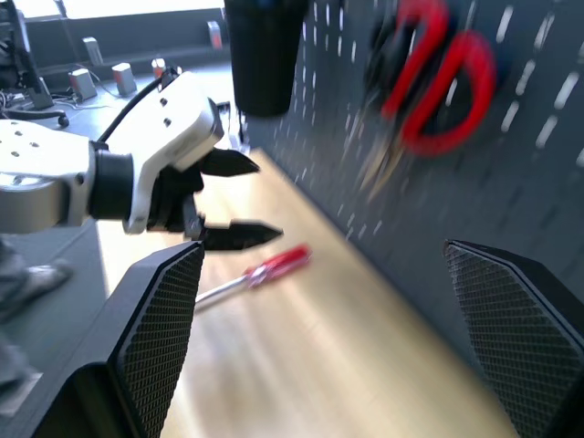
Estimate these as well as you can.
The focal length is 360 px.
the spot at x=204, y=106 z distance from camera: 8.9 inches.
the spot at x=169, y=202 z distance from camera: 10.1 inches.
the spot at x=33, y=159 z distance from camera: 8.3 inches.
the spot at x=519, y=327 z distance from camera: 2.8 inches.
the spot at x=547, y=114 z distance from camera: 7.2 inches.
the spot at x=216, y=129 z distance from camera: 9.2 inches.
